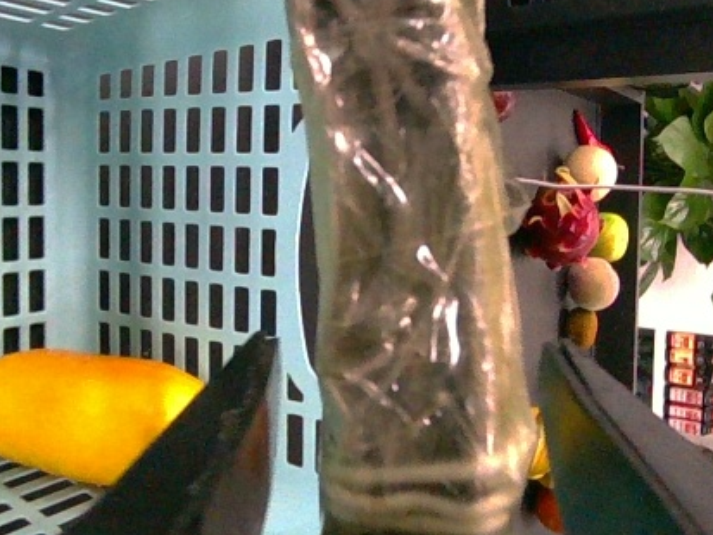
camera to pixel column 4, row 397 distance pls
31.2 centimeters
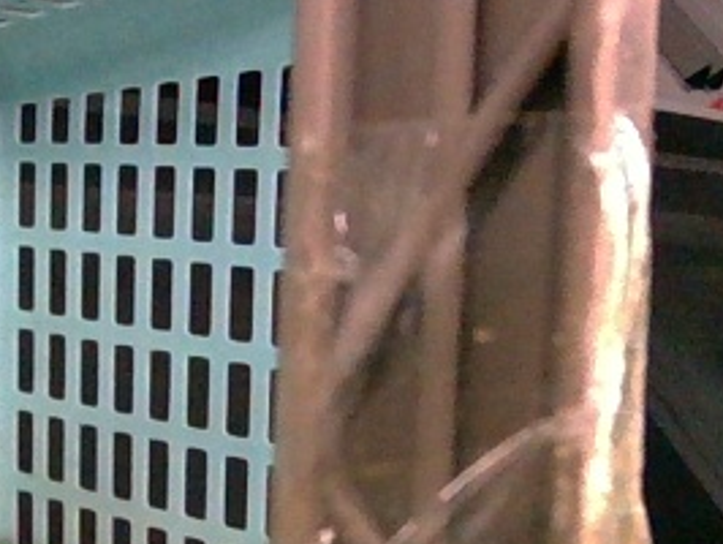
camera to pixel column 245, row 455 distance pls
31.0 centimeters
